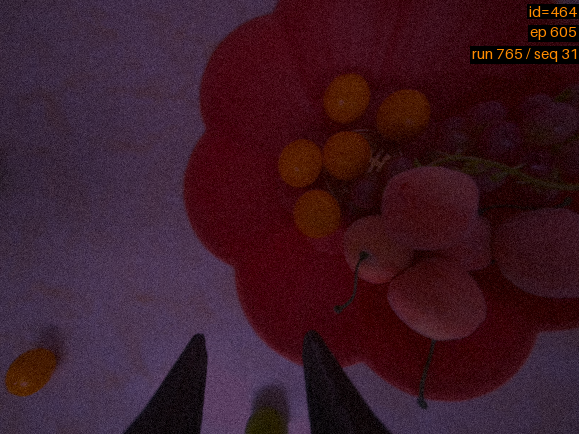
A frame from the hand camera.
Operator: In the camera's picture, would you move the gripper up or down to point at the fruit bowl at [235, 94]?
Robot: Camera frame says up.
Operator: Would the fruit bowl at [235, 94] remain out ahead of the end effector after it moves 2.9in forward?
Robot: Yes.
